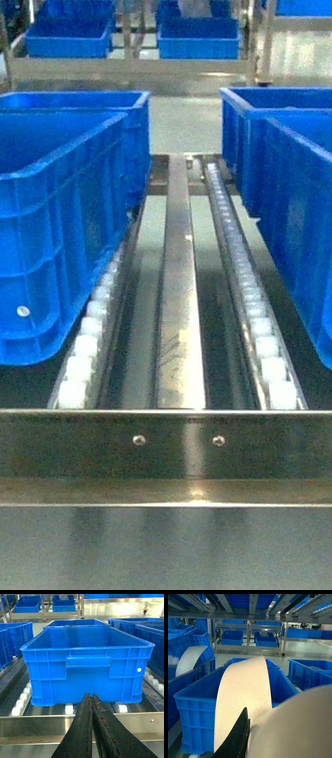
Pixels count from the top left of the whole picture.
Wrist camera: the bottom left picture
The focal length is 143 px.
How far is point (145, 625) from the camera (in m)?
0.74
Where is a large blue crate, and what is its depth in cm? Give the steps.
Position in the image: (88, 663)
Edge pixels: (27, 667), (146, 663)
Size in pixels = sqrt((146 - 27)^2 + (667 - 663)^2) = 119 px
Actual size ≈ 28.7 cm
Distance = focal length * actual size / size in pixels = 143 * 28.7 / 119 = 34.5 cm
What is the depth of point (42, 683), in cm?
36.1
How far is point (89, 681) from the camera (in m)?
0.36
